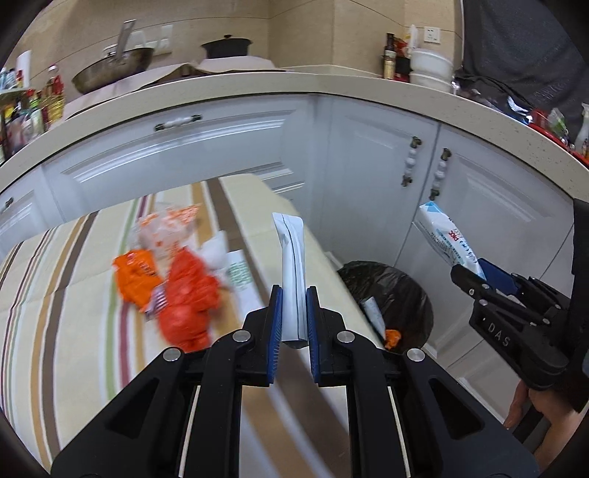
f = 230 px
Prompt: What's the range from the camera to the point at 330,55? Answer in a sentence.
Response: In camera coordinates, the point at 330,55 has a depth of 0.608 metres.

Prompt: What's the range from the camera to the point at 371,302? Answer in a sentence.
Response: In camera coordinates, the point at 371,302 has a depth of 0.535 metres.

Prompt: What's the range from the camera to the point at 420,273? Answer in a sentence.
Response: In camera coordinates, the point at 420,273 has a depth of 0.530 metres.

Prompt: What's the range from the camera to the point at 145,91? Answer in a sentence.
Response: In camera coordinates, the point at 145,91 has a depth of 0.338 metres.

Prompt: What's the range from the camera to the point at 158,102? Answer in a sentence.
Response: In camera coordinates, the point at 158,102 has a depth of 0.374 metres.

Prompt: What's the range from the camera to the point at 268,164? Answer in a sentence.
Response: In camera coordinates, the point at 268,164 has a depth of 0.674 metres.

